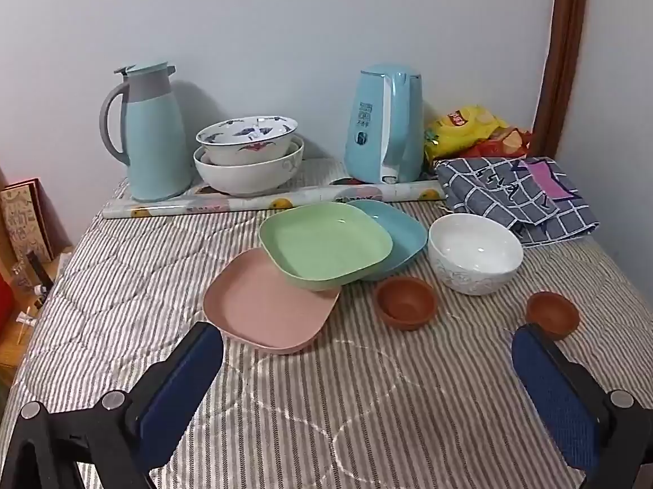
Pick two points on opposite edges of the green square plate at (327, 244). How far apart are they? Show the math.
Physical size ≈ 13.9 cm
Edges: (272, 261), (384, 227)
Apparent size = √((384 − 272)² + (261 − 227)²) = 117 px
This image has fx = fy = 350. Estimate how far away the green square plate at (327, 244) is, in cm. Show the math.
Distance = focal length × physical size / apparent size = 350 × 13.9 / 117 = 41.6 cm
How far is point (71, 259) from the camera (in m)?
0.391
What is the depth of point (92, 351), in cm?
28.3
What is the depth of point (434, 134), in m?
0.647
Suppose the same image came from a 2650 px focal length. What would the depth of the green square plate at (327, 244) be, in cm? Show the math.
Distance = focal length × physical size / apparent size = 2650 × 13.9 / 117 = 314.8 cm
